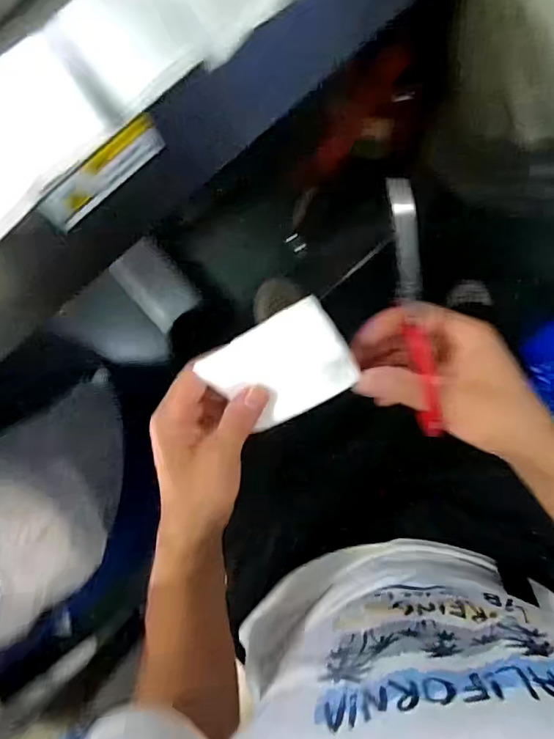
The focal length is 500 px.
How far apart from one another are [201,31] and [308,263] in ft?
3.17

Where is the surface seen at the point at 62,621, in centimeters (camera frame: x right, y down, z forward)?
(-37.4, 43.9, 87.3)

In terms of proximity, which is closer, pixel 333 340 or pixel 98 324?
pixel 333 340

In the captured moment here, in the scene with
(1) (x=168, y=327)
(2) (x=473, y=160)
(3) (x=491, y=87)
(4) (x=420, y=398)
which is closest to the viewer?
(4) (x=420, y=398)

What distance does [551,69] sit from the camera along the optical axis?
0.57 metres

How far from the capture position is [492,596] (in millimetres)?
420

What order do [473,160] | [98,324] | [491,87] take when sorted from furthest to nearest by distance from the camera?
[98,324] > [473,160] > [491,87]

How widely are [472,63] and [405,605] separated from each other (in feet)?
2.15

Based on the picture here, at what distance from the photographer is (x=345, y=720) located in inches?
10.77

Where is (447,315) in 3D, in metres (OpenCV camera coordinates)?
(0.124, -0.039, 0.364)

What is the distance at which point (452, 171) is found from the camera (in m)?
0.91

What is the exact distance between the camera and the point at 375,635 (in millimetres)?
353

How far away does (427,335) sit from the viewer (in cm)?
36.8

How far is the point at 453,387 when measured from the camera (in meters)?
0.36

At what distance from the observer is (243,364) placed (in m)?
0.38

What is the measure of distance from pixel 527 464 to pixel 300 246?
1039 mm

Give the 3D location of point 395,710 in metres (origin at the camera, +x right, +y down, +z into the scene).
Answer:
(0.063, 0.181, 0.266)

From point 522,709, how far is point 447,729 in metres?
0.04

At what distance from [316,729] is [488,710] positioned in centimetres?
9.3

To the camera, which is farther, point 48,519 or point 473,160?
point 473,160

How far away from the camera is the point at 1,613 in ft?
1.86

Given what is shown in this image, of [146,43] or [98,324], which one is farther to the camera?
[98,324]

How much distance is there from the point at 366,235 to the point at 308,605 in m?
0.98
